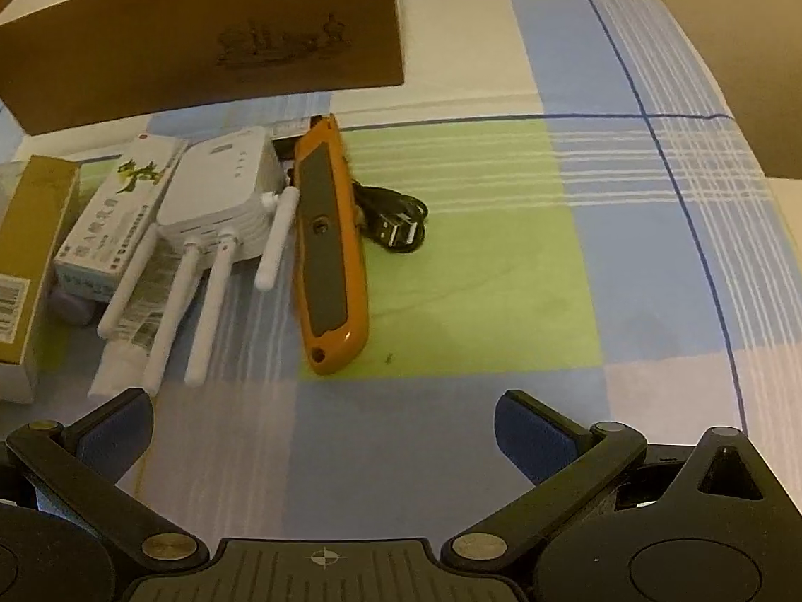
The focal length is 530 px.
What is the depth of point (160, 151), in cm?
32.7
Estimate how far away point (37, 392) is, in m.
0.276
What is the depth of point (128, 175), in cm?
30.6
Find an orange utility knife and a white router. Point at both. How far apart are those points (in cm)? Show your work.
Orange utility knife: at (331, 286), depth: about 24.9 cm
White router: at (228, 207), depth: about 25.5 cm
Gap in the image plane: about 6.3 cm
Depth gap = 25.5 - 24.9 = 0.6 cm
Distance = sqrt(gap in the image plane^2 + depth gap^2) = sqrt(6.3^2 + 0.6^2) = 6.3 cm
